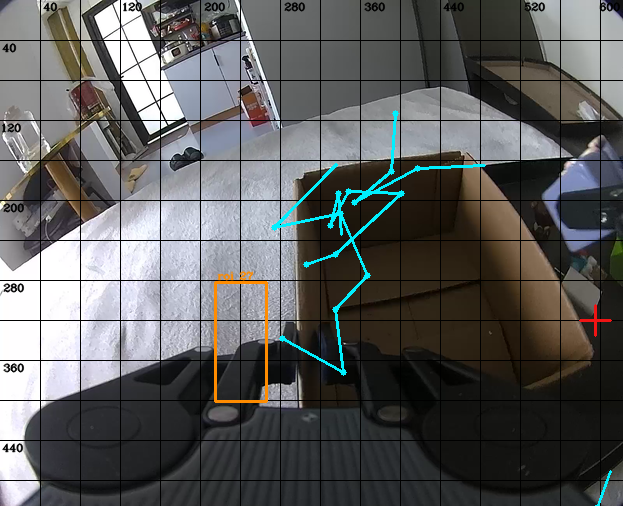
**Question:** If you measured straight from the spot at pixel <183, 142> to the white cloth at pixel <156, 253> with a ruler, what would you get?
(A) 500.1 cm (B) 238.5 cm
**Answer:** B

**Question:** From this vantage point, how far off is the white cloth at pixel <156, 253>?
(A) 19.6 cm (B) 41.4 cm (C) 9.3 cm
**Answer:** B

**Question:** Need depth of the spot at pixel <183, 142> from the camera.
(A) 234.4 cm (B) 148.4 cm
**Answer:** A

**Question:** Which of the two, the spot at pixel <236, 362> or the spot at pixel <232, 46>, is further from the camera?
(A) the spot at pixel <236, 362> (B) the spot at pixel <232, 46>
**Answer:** B

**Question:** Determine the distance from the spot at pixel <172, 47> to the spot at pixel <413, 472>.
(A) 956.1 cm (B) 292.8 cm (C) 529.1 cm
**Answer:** B

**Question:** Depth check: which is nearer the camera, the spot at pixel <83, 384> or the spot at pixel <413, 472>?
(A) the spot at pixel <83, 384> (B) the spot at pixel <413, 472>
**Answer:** B

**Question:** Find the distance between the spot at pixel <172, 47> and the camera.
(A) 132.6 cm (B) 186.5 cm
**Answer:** B

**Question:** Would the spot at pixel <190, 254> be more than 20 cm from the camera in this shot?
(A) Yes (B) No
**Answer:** A

